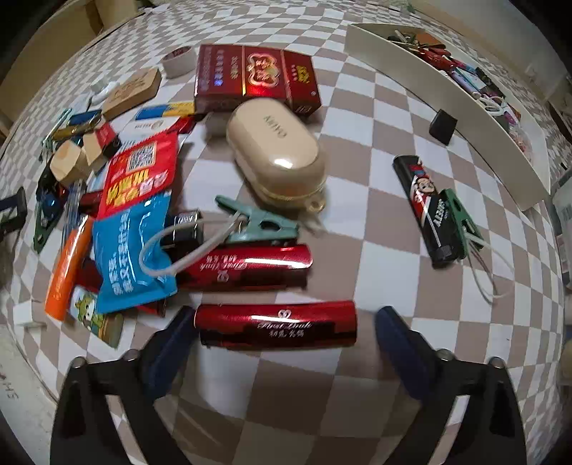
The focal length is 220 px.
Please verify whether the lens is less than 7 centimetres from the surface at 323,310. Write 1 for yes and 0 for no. 0
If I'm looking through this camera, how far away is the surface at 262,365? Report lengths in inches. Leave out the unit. 4.7
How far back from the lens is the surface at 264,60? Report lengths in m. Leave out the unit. 0.145
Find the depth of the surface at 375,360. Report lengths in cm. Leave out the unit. 12.2
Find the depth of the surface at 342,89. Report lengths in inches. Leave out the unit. 8.1
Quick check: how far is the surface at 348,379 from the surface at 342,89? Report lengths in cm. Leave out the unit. 28.2
